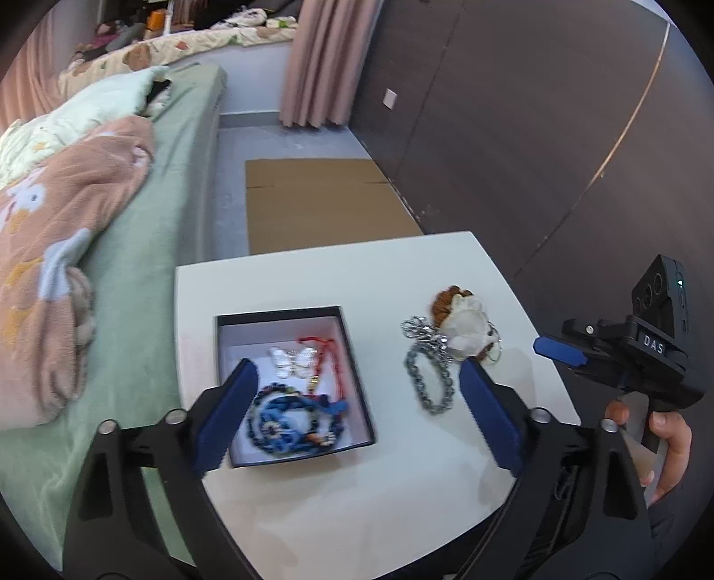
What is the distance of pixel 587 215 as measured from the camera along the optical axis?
1.579 feet

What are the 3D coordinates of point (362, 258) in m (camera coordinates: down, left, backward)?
(-0.035, -0.007, -0.350)

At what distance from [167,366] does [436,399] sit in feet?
0.907

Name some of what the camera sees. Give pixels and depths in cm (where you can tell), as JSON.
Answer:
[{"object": "dark wall", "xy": [536, 134], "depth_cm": 55.8}, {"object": "pink blanket", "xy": [58, 250]}, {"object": "blue bead bracelet", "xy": [295, 420]}, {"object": "silver chain bracelet", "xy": [429, 379]}, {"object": "green sheet", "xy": [147, 268], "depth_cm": 26.6}, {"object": "white table", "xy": [357, 491], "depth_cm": 19.1}]

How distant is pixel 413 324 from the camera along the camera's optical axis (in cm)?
30.9

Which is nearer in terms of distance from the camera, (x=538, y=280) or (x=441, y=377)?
(x=441, y=377)

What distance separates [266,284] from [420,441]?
231 mm

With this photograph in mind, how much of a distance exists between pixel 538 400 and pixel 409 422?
0.190m

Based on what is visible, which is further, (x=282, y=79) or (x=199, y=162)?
(x=282, y=79)

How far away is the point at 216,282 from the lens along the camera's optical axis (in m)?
0.278

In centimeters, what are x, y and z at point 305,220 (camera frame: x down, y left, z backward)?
(-25.3, 19.6, -101.9)

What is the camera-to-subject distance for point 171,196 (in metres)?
0.356

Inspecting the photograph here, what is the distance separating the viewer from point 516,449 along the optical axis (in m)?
0.061

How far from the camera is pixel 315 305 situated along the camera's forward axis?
29.4 cm

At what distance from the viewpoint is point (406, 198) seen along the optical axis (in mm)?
1200

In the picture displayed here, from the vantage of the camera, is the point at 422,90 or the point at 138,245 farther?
the point at 422,90

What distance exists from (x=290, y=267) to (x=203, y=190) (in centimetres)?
51.7

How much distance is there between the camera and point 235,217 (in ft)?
3.124
